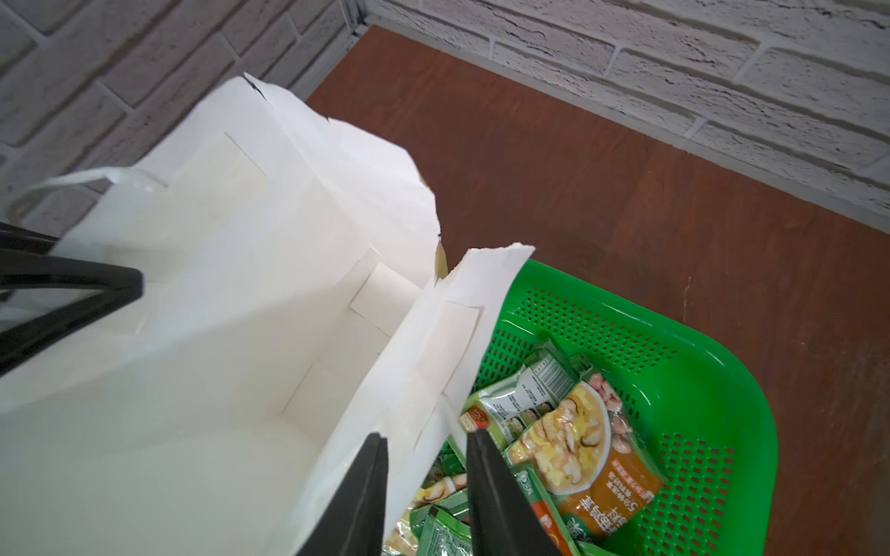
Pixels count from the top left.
The TCP must translate sideways to align with the green basket near x=722, y=385, by 23.4 cm to the right.
Compared with the fingertips, the condiment packets near x=577, y=447 sits off to the side by 13.4 cm to the right.
The lateral correction needed for the bag near x=217, y=337 is to the left.
The condiment packets near x=577, y=447 has a depth from the camera of 28.9 cm.
Along the gripper's pointing direction, the bag near x=217, y=337 lies ahead of the fingertips by 12.7 cm.
